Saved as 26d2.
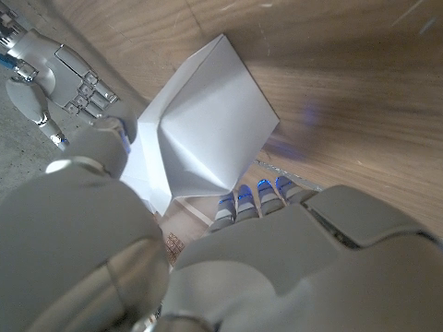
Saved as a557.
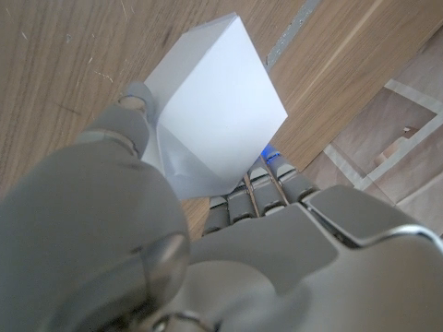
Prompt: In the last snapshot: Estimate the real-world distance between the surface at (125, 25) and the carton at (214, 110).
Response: 18.4 centimetres.

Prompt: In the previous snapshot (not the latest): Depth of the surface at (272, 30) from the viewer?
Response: 11.4 centimetres.

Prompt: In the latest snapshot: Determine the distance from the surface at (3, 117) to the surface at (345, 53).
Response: 47.3 centimetres.

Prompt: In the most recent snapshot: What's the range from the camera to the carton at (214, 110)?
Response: 12.1 centimetres.

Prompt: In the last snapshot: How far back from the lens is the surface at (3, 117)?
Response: 25.1 centimetres.

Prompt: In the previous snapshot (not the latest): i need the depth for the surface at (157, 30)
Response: 19.6 centimetres.

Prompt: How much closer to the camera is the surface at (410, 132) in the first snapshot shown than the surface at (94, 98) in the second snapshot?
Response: 16.2 centimetres.

